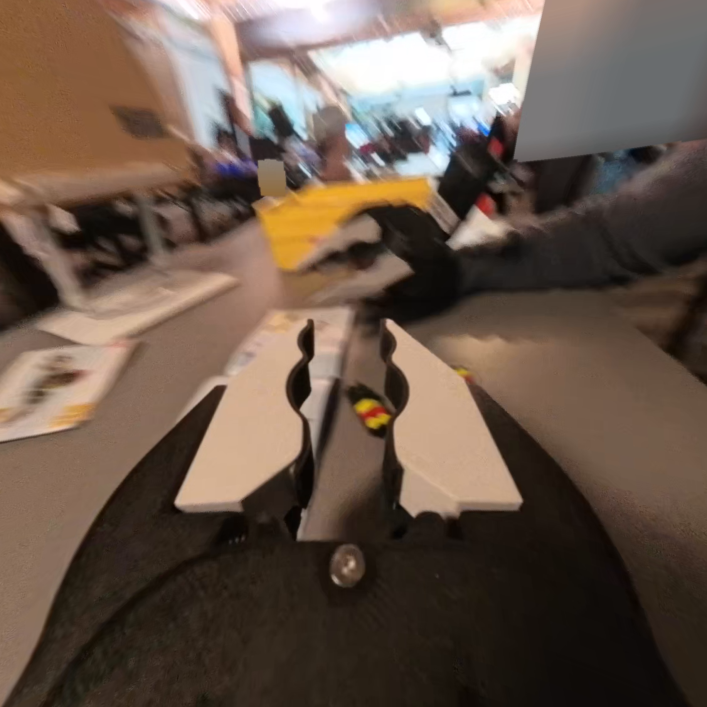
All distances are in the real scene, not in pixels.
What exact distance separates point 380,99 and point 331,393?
613.7 centimetres

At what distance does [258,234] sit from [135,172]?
1.318 feet

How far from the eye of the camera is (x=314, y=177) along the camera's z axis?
2.180m

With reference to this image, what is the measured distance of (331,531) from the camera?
0.165 metres

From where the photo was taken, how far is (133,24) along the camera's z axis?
15.362 ft

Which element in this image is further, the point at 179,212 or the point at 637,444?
the point at 179,212

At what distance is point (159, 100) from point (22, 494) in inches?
21.59

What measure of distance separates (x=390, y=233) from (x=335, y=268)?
63 millimetres

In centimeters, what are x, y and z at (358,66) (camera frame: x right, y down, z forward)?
(8.0, -435.8, 473.8)

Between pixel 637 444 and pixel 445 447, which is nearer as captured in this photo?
pixel 445 447

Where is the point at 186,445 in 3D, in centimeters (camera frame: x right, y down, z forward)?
(-4.0, 2.2, 7.5)

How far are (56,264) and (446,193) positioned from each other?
1.495 feet

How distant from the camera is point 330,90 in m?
4.942

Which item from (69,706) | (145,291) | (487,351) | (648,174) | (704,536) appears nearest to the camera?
(69,706)

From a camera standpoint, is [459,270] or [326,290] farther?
[459,270]

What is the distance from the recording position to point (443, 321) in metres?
0.336

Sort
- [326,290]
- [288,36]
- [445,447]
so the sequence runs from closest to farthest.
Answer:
[445,447] → [326,290] → [288,36]

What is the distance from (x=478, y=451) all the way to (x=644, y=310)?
2.040 m

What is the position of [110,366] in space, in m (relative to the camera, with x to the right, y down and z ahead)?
(-0.244, 0.013, 0.311)

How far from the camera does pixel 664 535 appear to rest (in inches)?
5.85

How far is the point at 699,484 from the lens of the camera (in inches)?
6.56

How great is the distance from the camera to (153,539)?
5.7 centimetres

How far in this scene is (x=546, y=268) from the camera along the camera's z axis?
1.167 ft
